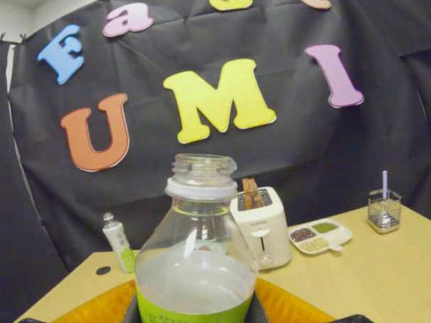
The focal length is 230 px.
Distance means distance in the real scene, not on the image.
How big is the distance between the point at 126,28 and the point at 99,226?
3.268 feet

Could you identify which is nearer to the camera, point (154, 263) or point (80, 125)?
point (154, 263)

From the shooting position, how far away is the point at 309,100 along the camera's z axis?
72.9 centimetres

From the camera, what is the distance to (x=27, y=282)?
0.564m

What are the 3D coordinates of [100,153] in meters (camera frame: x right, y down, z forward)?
(-0.433, -0.045, 0.796)

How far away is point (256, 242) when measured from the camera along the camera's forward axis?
1.527 feet

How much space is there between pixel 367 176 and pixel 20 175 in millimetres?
1445

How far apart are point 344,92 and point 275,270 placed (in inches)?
28.47

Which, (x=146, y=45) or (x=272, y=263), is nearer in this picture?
(x=272, y=263)

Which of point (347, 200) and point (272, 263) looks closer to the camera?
point (272, 263)

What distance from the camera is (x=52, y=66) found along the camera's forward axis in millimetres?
811

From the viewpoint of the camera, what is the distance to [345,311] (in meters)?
0.267

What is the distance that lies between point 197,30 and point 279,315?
38.62 inches

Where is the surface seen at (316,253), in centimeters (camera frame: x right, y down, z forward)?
(26.0, 25.3, 49.0)

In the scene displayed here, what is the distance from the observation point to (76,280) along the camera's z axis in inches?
21.08

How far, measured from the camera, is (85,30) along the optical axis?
801 mm

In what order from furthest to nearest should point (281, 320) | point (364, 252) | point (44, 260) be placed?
1. point (44, 260)
2. point (364, 252)
3. point (281, 320)

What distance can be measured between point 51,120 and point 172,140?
0.583 meters

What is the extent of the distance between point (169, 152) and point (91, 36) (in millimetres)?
774

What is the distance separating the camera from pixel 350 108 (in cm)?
71.8

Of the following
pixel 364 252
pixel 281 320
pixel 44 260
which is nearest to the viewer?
pixel 281 320

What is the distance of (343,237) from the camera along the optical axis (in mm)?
512

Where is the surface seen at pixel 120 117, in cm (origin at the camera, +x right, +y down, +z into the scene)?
(-35.2, -20.0, 79.6)
